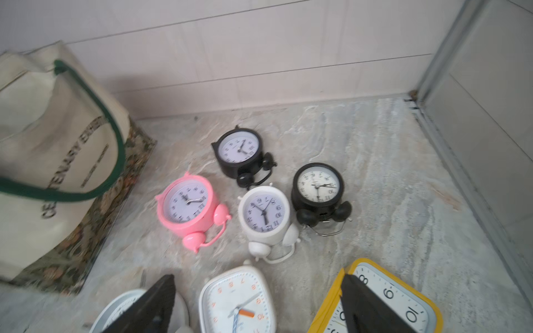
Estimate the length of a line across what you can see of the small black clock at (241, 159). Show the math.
Actual size: about 9.6 cm
Edges: (222, 171), (262, 146)
Size in the image = sqrt((262 - 222)^2 + (171 - 146)^2) = 47 px
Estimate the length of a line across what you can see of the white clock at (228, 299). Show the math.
Actual size: about 9.6 cm
Edges: (199, 299), (271, 299)
Size in the image = 271 - 199 = 72 px
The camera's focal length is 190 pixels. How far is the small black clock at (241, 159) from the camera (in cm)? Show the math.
Distance from the camera = focal length * actual size / size in the image = 190 * 9.6 / 47 = 38.8 cm
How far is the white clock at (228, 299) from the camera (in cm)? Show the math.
Distance from the camera = focal length * actual size / size in the image = 190 * 9.6 / 72 = 25.3 cm
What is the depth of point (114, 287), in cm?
31.5
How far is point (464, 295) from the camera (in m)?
0.244
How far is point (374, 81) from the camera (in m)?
0.465
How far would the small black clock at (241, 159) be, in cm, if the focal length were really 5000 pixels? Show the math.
Distance from the camera = focal length * actual size / size in the image = 5000 * 9.6 / 47 = 1021.3 cm
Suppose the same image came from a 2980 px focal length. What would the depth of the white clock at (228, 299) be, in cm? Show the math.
Distance from the camera = focal length * actual size / size in the image = 2980 * 9.6 / 72 = 397.3 cm
